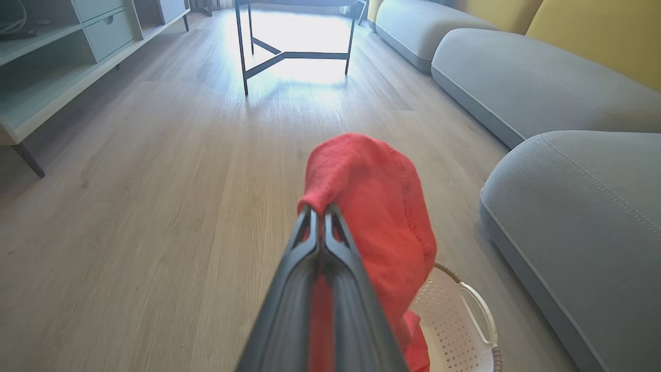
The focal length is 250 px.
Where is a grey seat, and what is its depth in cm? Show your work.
Pixel: (570, 198)
Edges: (570, 130), (570, 354)
Size in pixels = 354 - 130 = 224 px
Real size: about 47.2 cm
Depth = focal length * real size / size in pixels = 250 * 47.2 / 224 = 52.7 cm
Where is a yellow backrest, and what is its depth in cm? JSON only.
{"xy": [607, 30], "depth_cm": 113.8}
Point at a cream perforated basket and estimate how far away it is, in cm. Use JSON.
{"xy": [465, 352], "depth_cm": 44.9}
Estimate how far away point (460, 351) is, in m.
0.46
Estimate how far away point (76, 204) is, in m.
0.74
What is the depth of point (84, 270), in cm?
59.5
